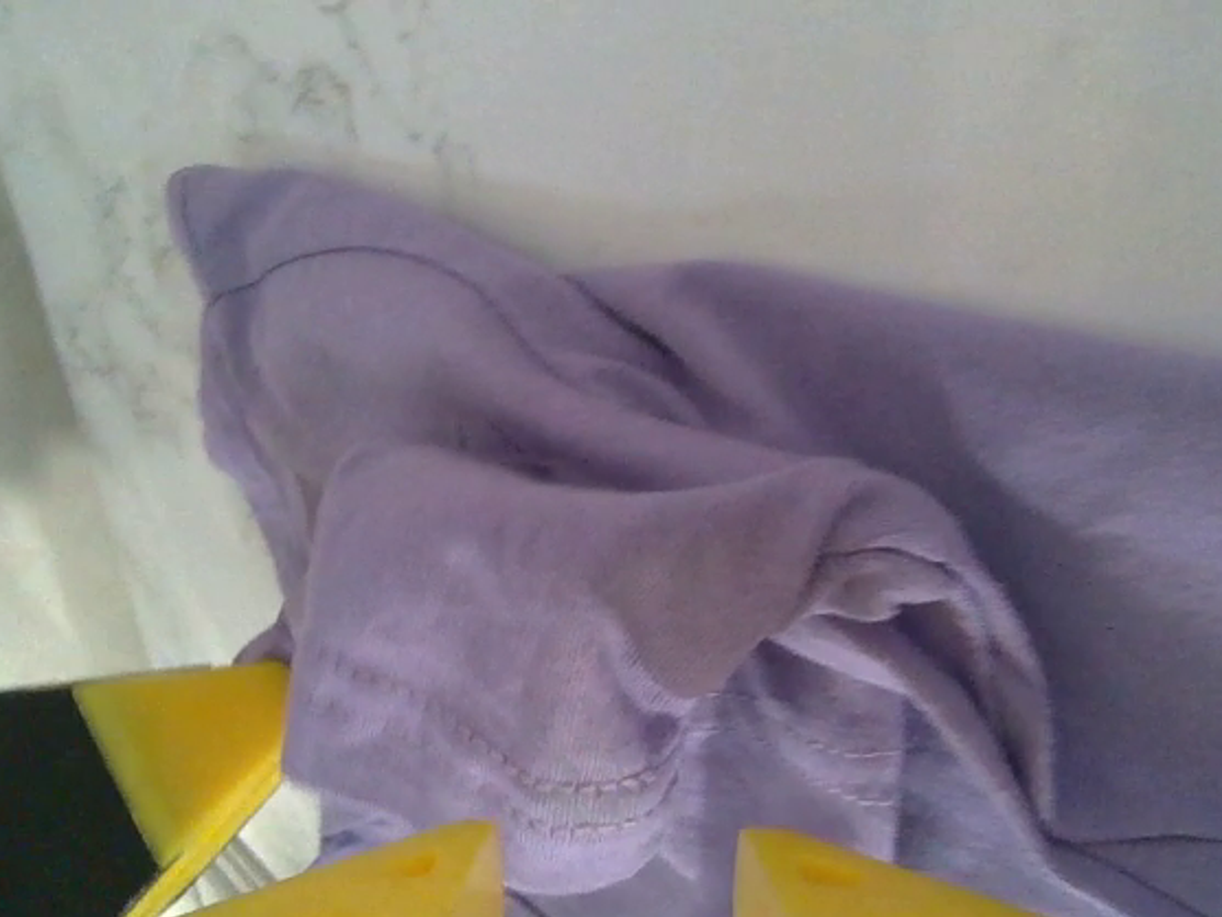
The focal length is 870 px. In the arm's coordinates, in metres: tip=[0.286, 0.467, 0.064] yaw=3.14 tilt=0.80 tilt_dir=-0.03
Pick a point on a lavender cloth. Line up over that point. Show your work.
Lavender cloth: at (650, 549)
Where the gripper would land: (826, 718)
Gap right in the image: about -0.016 m
Gap up in the image: about 0.026 m
Image right, in the arm's axes = (cos(yaw), sin(yaw)) = (cos(3.14), sin(3.14)) = (-1.000, 0.002)
Image up, in the arm's axes = (-sin(yaw), cos(yaw)) = (-0.002, -1.000)
Move = gap right * image right + gap up * image up = -0.016 * (-1.000, 0.002) + 0.026 * (-0.002, -1.000) = (0.016, -0.026) m
New position = tip + move = (0.286, 0.467) + (0.016, -0.026) = (0.302, 0.441) m
Distance to move = sqrt(0.016^2 + (-0.026)^2) = 0.031 m
Lined up before the move (within 0.02 m)? 0.031 >= 0.02, so no
